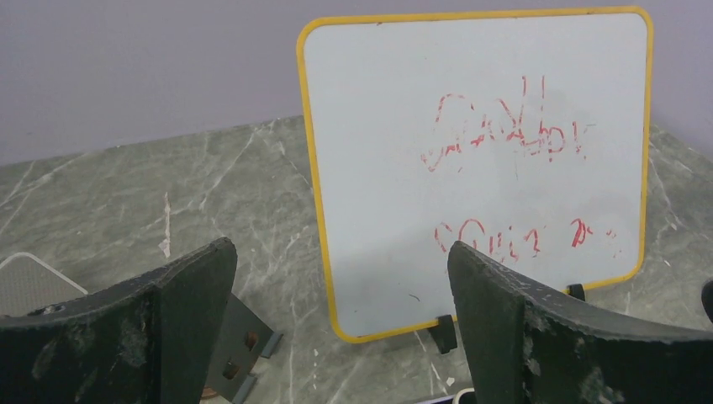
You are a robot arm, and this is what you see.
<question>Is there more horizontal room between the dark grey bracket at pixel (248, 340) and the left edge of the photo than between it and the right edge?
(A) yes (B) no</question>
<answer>B</answer>
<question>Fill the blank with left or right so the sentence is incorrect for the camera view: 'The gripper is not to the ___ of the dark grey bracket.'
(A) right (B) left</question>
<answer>A</answer>
